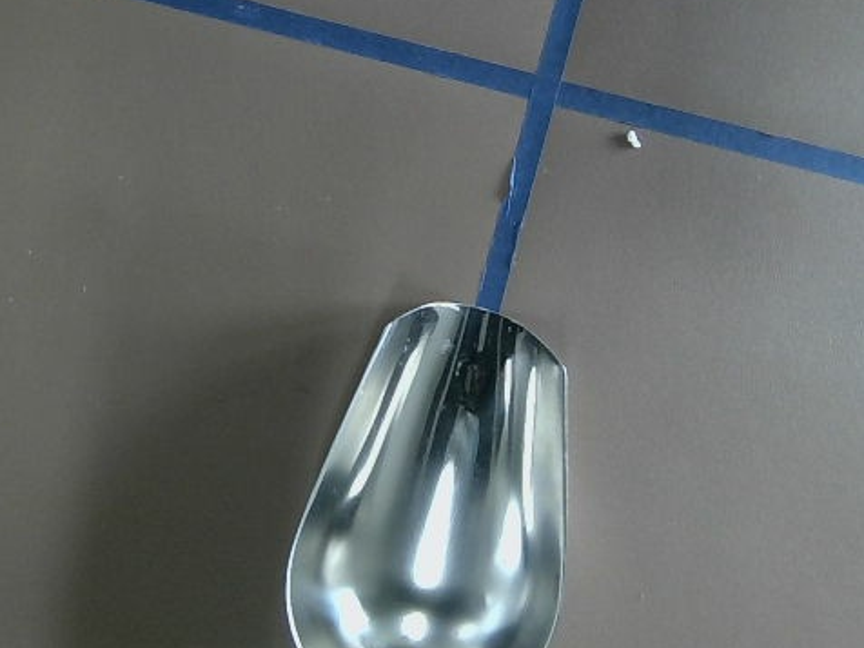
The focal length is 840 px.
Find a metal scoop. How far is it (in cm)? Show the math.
Location: (427, 550)
Endpoints: (306, 506), (562, 510)
Span in pixels = sqrt((562 - 306)**2 + (510 - 506)**2) = 256 px
Real span ~ 9.7 cm
Distance from the camera = focal length * real span / span in pixels = 840 * 9.7 / 256 = 31.8 cm
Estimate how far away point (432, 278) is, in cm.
33.4
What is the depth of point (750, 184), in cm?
33.3
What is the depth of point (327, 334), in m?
0.334
